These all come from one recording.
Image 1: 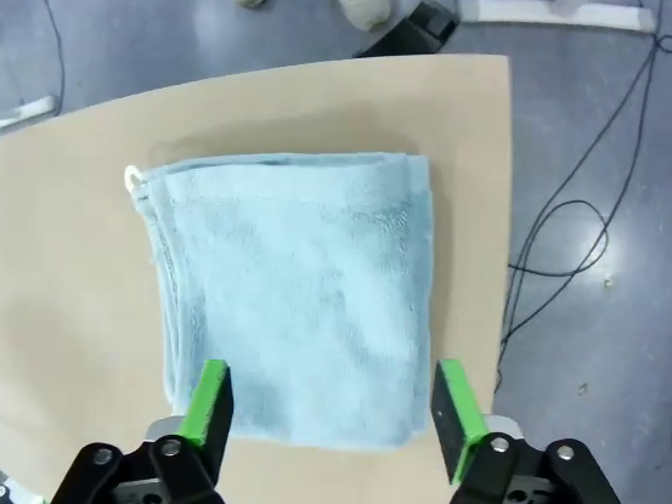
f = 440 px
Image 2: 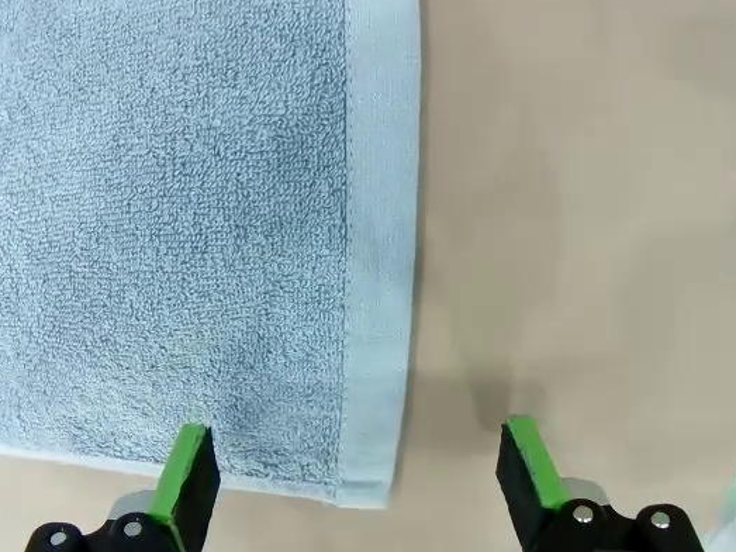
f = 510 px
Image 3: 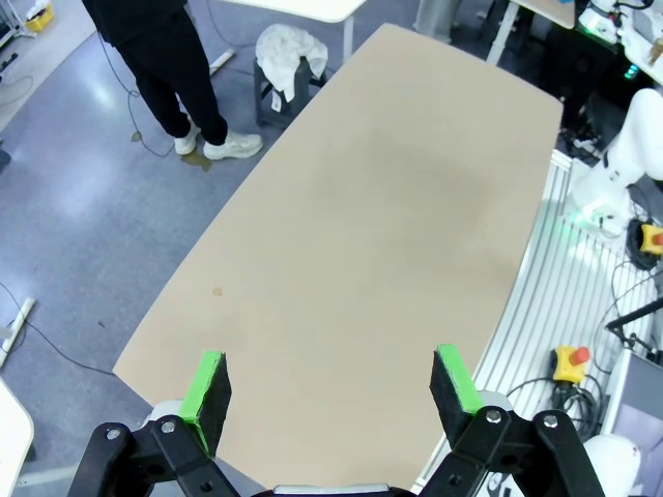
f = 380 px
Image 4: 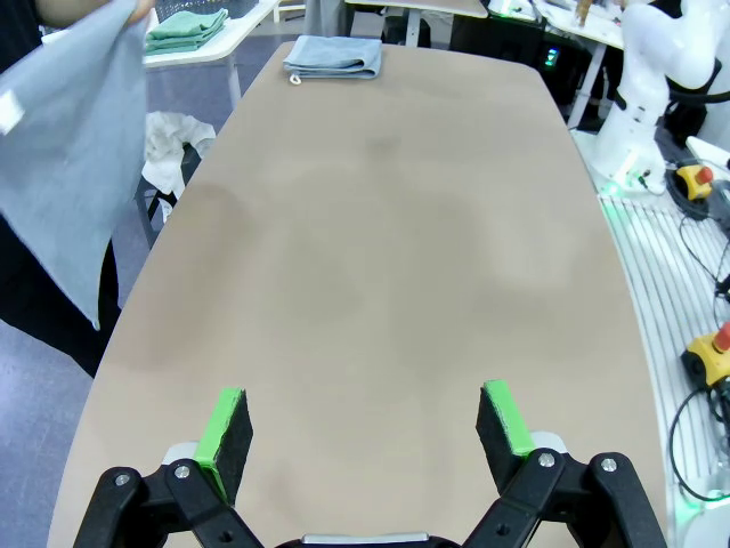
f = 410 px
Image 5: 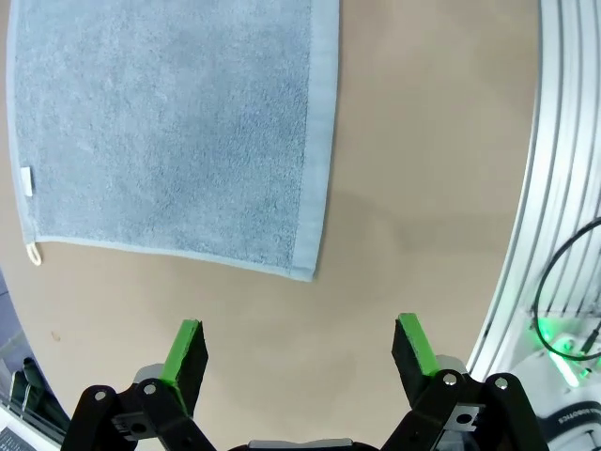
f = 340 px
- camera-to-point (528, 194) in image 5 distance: 33.0 cm
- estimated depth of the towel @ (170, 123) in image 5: 23.6 cm
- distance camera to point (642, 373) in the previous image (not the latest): 38.3 cm
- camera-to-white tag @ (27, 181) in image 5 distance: 28.4 cm
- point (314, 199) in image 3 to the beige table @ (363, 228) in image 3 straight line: 11.9 cm
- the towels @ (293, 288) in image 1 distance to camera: 26.4 cm
